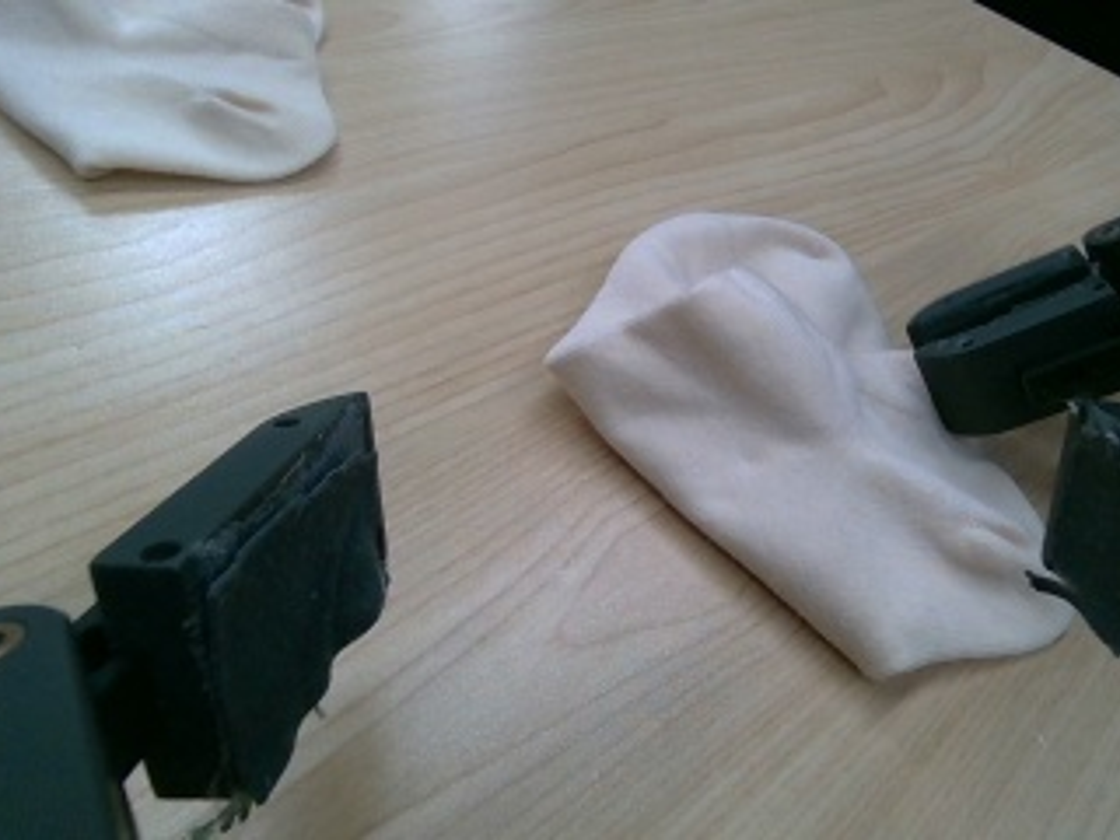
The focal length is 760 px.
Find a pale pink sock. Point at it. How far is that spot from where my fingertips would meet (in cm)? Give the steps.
Where the fingertips would meet: pixel (702, 470), depth ≈ 11.4 cm
Pale pink sock: pixel (771, 421), depth ≈ 14.6 cm
Forward = object depth - fingertip depth = 14.6 - 11.4 = 3.2 cm
Right of the fingertips ≈ 1.6 cm
Down from the fingertips ≈ -0.7 cm
Distance = √(forward² + right² + down²) = √(3.2² + 1.6² + (-0.7)²) = 3.6 cm
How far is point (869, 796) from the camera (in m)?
0.119
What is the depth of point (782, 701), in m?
0.127
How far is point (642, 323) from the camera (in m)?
0.152
